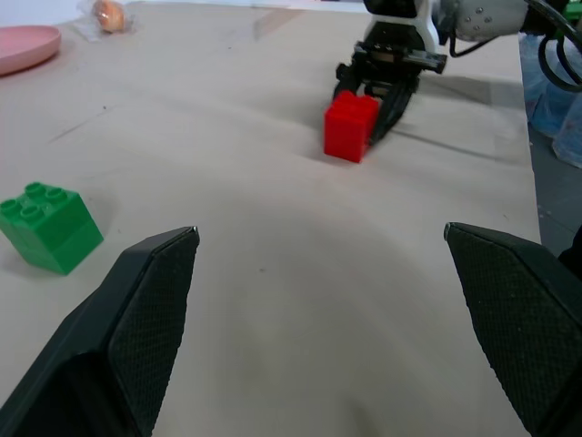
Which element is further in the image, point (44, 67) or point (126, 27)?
point (126, 27)

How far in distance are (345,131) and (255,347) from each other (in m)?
0.167

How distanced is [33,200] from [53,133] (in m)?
0.182

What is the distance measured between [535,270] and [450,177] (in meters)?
0.204

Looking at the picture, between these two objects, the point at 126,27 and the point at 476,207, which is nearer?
the point at 476,207

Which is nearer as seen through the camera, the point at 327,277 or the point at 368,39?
the point at 327,277

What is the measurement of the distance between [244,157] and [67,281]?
149mm

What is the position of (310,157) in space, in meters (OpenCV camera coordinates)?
(0.016, -0.048, 0.283)

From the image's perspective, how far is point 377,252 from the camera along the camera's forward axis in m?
0.203

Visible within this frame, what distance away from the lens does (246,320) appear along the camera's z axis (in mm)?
172

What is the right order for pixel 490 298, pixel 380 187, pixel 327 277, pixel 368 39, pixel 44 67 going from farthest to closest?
pixel 44 67 > pixel 368 39 > pixel 380 187 > pixel 327 277 > pixel 490 298

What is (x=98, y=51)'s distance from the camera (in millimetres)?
539

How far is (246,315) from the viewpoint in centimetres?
17.5

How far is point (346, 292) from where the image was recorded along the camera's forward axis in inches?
7.19

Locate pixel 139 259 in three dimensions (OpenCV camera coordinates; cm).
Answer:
(-3.2, 0.8, 7.5)

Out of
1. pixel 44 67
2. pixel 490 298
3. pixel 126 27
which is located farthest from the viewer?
pixel 126 27

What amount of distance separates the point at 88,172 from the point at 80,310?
25.7 cm

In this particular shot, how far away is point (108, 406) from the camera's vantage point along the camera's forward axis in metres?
0.059

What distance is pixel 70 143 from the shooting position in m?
0.320

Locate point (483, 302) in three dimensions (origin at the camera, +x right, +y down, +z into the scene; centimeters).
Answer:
(4.5, 2.0, 8.3)

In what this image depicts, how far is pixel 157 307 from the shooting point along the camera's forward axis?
73 mm

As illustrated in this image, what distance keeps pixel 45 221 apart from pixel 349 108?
204 mm

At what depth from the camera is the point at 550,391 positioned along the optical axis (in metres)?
0.062
